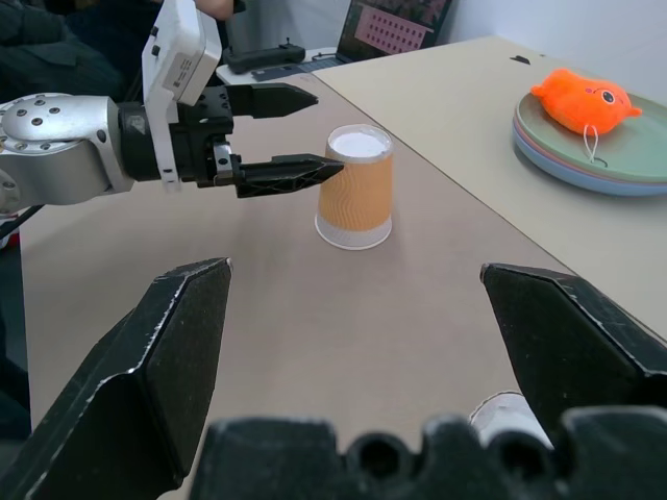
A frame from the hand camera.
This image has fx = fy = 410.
Pixel (463, 175) sits deeper in the scene than pixel (571, 359), by 37 cm.
Pixel (359, 21) sits deeper in the scene than pixel (584, 302), by 94 cm.
Pixel (420, 359) sits deeper in the scene than pixel (524, 374), by 20 cm.
The z-distance from the camera to pixel (314, 310) is 31 cm.
distance from pixel (571, 359) to pixel (463, 175) is roughly 40 cm
